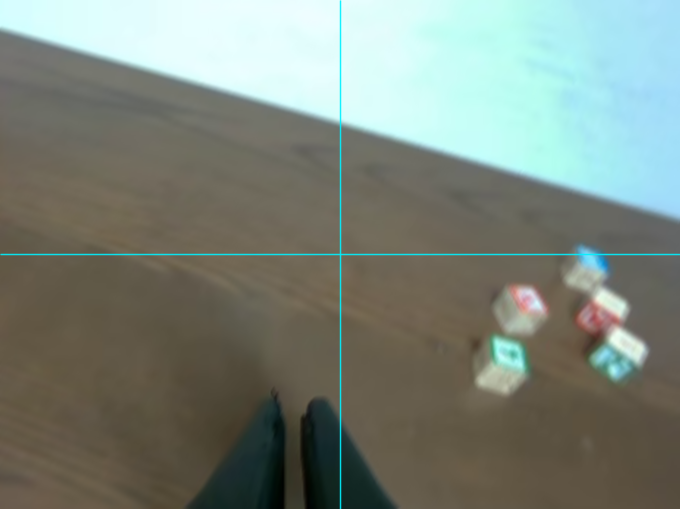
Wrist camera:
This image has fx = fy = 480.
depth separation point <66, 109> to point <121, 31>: 8.4cm
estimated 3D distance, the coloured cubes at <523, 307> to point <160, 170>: 37.8cm
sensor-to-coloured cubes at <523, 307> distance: 43.2cm
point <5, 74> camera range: 54.7cm
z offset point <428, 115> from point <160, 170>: 15.0cm
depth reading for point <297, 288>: 41.9cm
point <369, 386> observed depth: 36.5cm
